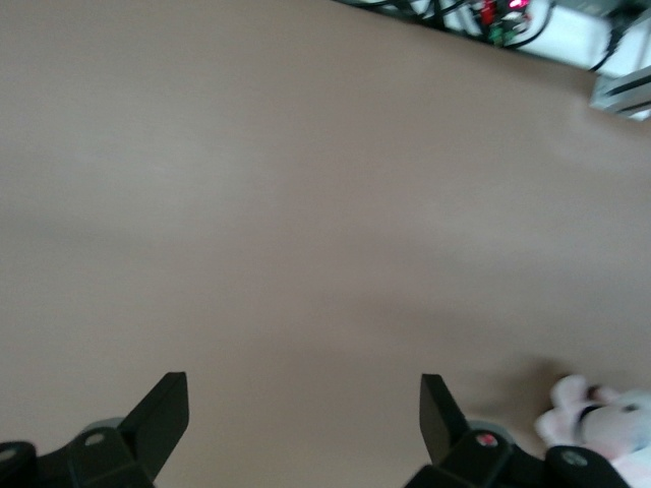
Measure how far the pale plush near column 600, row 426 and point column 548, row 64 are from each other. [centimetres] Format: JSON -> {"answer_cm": 45.7}
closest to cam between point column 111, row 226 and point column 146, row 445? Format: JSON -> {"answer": "point column 146, row 445"}
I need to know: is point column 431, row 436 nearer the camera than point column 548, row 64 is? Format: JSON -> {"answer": true}
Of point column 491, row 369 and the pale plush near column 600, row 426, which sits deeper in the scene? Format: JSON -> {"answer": "point column 491, row 369"}
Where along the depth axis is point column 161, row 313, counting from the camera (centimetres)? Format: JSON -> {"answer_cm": 52.3}
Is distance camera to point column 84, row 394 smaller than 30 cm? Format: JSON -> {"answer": false}
